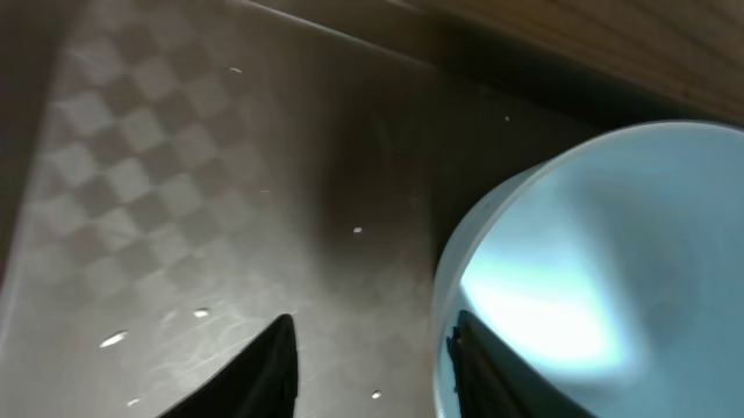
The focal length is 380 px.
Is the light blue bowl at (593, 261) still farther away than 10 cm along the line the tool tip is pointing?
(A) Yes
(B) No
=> B
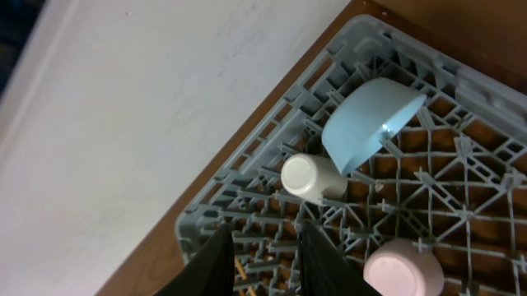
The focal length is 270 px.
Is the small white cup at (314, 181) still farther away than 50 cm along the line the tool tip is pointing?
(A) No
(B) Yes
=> A
